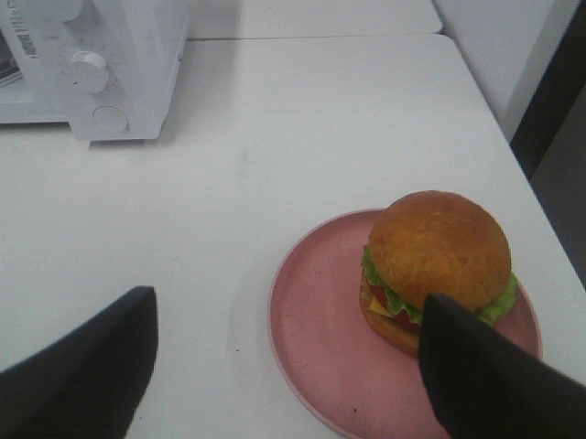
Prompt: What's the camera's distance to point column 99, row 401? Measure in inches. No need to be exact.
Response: Approximately 3 in

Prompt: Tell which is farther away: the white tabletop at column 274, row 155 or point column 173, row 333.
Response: The white tabletop at column 274, row 155

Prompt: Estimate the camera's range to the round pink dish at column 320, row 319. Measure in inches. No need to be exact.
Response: Approximately 15 in

